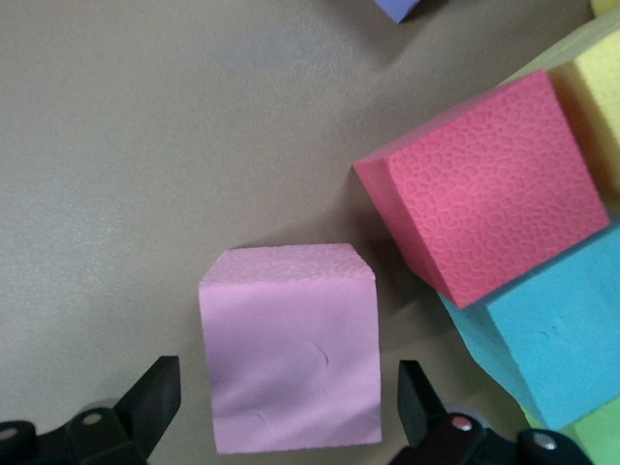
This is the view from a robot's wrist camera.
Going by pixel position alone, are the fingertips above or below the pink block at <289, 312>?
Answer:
below
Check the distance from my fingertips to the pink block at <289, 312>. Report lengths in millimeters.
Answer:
about 53 mm
